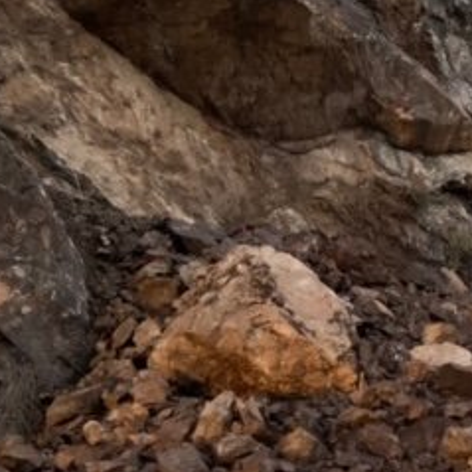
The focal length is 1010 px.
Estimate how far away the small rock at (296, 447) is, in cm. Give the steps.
Edge pixels: (277, 445), (320, 445)
Real span: about 26.4 cm
Apparent span = 320 - 277 = 43 px
Depth = focal length * real span / apparent span = 1010 * 26.4 / 43 = 620.1 cm
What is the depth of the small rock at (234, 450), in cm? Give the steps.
Edge pixels: (215, 458), (252, 436)
Real span: about 26.0 cm
Apparent span = sqrt((252 - 215)^2 + (458 - 436)^2) = 43 px
Depth = focal length * real span / apparent span = 1010 * 26.0 / 43 = 610.7 cm
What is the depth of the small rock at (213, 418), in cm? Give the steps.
Edge pixels: (225, 391), (204, 445)
Real span: about 36.2 cm
Apparent span = sqrt((225 - 204)^2 + (445 - 391)^2) = 58 px
Depth = focal length * real span / apparent span = 1010 * 36.2 / 58 = 630.4 cm
